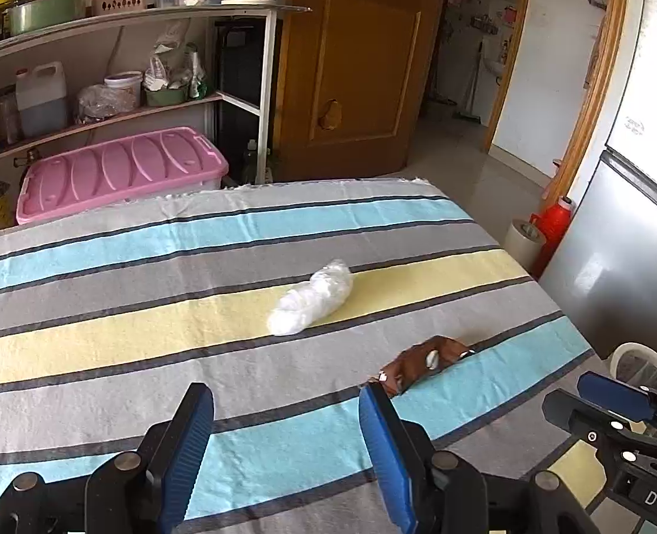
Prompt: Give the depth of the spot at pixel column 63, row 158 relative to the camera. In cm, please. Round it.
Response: 80 centimeters.

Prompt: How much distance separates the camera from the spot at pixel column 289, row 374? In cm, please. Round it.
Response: 21 centimeters.

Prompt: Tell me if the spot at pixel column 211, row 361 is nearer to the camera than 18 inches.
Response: Yes.

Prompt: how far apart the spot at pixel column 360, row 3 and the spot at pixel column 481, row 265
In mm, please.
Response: 1173 millimeters.

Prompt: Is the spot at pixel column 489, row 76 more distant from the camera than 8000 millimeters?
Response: No.

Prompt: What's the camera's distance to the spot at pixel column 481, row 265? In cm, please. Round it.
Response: 34 centimeters.

